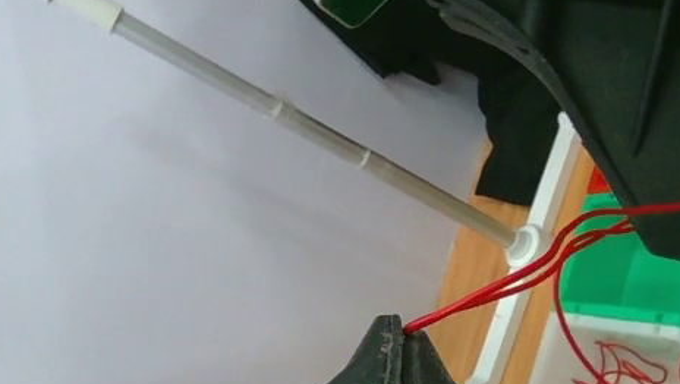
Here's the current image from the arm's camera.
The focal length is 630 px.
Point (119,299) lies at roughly 73.3 cm from the camera.
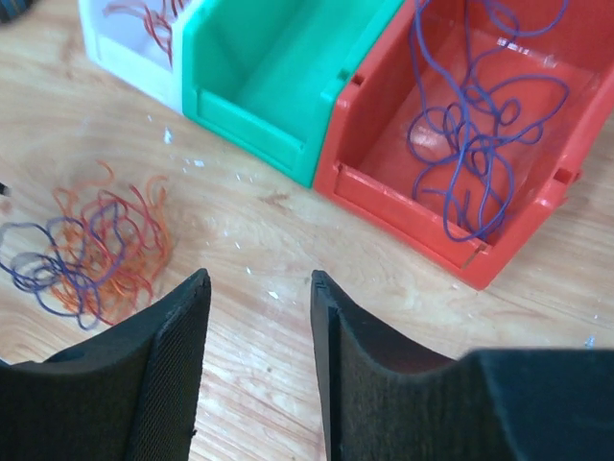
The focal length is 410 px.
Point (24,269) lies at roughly 34.1 cm from the camera.
